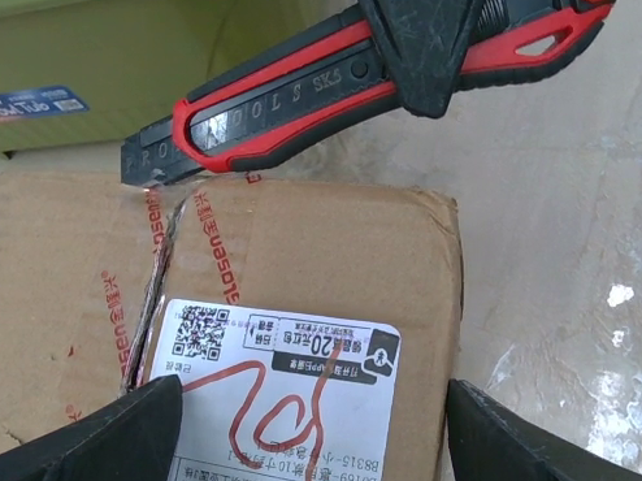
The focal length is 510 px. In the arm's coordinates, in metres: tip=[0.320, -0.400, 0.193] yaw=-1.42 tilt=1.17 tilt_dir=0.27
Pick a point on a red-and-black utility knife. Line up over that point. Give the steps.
Red-and-black utility knife: pixel (321, 82)
Going straight down, the gripper lands at: (311, 390)
Offset right in the picture ≈ 0.008 m
Offset up in the picture ≈ 0.091 m
Picture right, in the arm's axes = (cos(yaw), sin(yaw)) = (cos(-1.42), sin(-1.42)) = (0.150, -0.989)
Picture up, in the arm's axes = (-sin(yaw), cos(yaw)) = (0.989, 0.150)
Move = offset right * picture right + offset up * picture up = 0.008 * (0.150, -0.989) + 0.091 * (0.989, 0.150) = (0.091, 0.006) m
Goal = tip + move = (0.320, -0.400) + (0.091, 0.006) = (0.411, -0.394) m
Length of the move = sqrt(0.091^2 + 0.006^2) = 0.091 m
Lined up before the move (within 0.02 m)? 0.091 >= 0.02, so no
